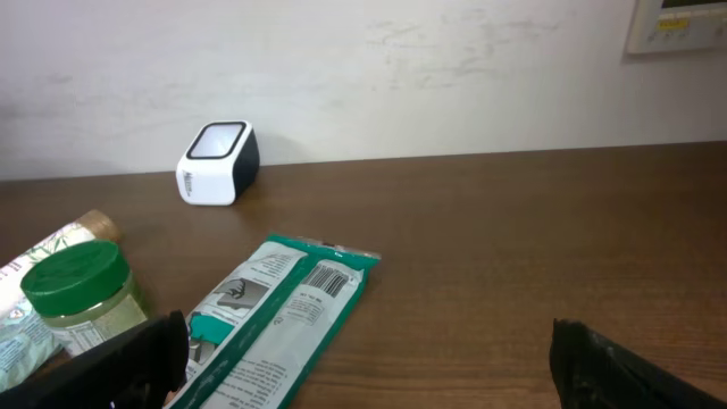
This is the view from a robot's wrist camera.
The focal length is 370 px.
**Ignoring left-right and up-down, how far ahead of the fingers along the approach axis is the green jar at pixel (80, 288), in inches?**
approx. 5.6 inches

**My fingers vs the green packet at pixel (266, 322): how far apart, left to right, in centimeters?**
left by 8.1 centimeters

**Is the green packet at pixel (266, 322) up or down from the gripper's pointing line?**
down

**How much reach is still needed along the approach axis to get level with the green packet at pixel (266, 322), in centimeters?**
approx. 17.0 centimeters

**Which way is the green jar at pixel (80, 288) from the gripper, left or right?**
left

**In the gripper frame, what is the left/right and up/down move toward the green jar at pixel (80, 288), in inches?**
left by 8.1 inches / down by 3.8 inches

